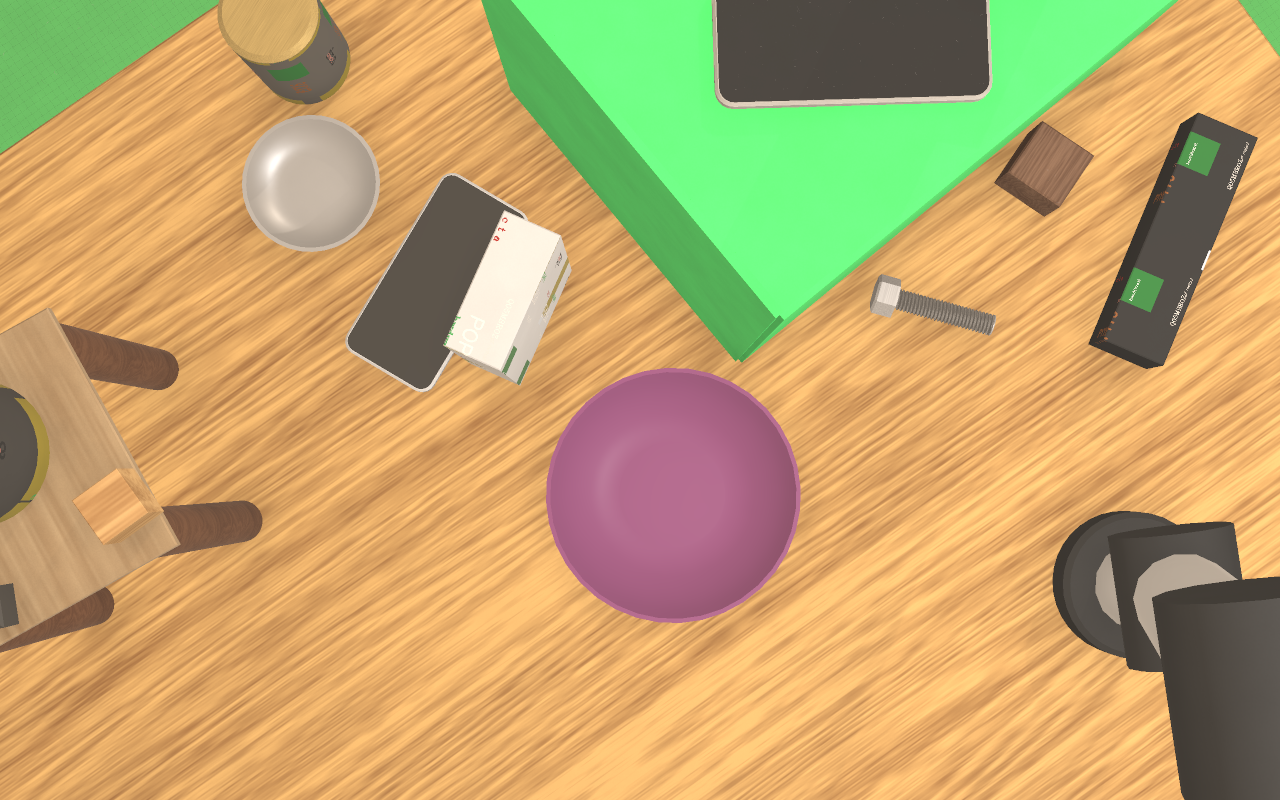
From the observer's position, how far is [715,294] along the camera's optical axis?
941 mm

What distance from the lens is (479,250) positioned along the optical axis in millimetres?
1110

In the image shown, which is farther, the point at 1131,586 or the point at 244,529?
the point at 244,529

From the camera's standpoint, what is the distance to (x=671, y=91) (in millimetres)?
804

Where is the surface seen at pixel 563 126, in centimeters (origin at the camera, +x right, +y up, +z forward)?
(-5.0, 17.8, 100.1)

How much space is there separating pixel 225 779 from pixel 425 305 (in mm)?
367

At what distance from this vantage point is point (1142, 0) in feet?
2.647

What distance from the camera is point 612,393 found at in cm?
108.0

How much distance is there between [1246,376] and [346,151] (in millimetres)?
671

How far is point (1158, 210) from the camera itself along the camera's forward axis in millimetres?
1083

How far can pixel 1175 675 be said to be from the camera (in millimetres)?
642

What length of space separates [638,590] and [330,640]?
0.225 meters

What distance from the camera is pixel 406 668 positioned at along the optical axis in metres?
1.104

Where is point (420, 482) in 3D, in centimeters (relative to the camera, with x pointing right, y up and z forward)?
(-15.8, -5.9, 111.0)

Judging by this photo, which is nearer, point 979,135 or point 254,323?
point 979,135

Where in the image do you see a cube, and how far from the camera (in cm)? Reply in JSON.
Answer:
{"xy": [117, 505], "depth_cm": 85.2}

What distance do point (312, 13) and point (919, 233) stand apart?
0.451 meters
